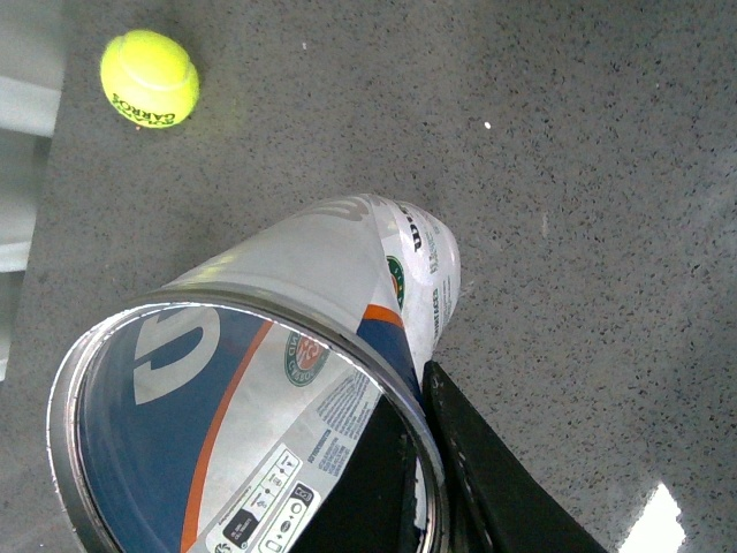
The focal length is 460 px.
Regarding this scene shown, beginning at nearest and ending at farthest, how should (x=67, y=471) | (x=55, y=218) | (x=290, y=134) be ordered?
(x=67, y=471) < (x=290, y=134) < (x=55, y=218)

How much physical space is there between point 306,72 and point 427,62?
0.09 m

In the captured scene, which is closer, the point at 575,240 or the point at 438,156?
the point at 575,240

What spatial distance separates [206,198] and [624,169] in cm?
31.4

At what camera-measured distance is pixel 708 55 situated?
0.27m

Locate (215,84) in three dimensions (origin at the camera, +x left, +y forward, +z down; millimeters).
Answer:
(125, 374, -162)

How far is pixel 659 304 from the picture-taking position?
28.8 cm

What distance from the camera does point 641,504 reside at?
0.30 metres

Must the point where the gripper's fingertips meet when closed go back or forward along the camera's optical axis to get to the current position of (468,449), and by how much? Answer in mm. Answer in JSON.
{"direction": "back", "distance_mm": 30}

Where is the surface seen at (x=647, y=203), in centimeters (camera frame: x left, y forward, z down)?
(-17.4, 28.4, -5.0)

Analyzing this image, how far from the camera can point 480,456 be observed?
0.07 metres

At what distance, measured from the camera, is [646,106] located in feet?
0.92

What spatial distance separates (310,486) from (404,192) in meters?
0.25

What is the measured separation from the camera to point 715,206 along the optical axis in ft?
0.90

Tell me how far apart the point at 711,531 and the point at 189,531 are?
1.110 feet

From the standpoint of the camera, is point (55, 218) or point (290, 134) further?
point (55, 218)

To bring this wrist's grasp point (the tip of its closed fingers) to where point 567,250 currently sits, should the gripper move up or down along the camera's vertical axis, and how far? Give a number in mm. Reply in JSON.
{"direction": "up", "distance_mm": 43}

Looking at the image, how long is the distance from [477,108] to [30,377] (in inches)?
20.21

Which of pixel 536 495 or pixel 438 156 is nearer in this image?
pixel 536 495

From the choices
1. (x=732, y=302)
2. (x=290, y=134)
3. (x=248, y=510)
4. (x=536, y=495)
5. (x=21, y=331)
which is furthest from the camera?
(x=21, y=331)

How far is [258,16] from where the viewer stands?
1.168ft

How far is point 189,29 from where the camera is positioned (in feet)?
1.23

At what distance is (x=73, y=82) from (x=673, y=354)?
0.54 m

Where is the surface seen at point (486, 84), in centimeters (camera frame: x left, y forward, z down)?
(-8.0, 30.8, -13.4)

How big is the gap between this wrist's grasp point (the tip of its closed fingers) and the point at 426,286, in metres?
0.08

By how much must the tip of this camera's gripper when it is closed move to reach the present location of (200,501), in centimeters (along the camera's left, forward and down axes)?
(4.9, 0.9, 3.1)

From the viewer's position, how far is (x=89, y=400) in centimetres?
8.9
